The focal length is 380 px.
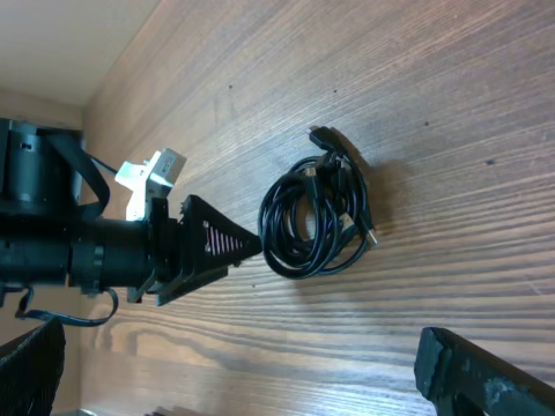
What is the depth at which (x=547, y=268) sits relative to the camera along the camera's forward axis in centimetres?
25.3

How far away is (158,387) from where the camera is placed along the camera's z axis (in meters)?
0.593

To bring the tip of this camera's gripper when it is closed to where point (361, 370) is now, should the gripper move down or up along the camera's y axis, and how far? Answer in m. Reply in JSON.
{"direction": "down", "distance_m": 0.110}

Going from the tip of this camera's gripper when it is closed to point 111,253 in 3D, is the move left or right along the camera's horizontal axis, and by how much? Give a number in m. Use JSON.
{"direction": "left", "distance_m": 0.118}

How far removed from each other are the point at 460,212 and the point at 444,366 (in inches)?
8.97

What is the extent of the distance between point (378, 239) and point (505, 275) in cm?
9.8

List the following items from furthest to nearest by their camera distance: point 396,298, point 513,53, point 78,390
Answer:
1. point 78,390
2. point 396,298
3. point 513,53

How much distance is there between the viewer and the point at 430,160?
0.311 meters

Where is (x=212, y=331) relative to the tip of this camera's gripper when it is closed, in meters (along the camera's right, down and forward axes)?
(-0.081, 0.132, 0.407)

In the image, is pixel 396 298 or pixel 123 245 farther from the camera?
pixel 396 298

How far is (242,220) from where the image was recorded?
0.473 metres

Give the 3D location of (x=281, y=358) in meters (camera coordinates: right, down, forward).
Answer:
(0.004, 0.164, 0.408)

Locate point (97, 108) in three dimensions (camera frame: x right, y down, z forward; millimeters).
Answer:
(-459, -256, 919)

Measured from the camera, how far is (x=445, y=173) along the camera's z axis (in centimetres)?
30.2

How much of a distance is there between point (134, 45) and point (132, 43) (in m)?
0.018

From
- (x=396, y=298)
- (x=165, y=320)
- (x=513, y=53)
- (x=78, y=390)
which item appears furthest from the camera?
(x=78, y=390)

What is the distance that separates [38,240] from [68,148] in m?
0.070

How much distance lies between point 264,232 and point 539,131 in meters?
0.240

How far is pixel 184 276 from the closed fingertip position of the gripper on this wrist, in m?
0.201

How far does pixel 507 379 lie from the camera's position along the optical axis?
7.1 cm

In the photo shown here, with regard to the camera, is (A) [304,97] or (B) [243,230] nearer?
(B) [243,230]

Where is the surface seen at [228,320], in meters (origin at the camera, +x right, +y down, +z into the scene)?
(-0.064, 0.145, 0.479)

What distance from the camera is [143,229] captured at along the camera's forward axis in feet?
0.970

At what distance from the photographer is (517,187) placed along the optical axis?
26.7 cm

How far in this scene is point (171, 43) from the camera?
652 millimetres

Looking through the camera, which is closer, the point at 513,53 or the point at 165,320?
the point at 513,53

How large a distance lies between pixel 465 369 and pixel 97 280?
0.865 ft
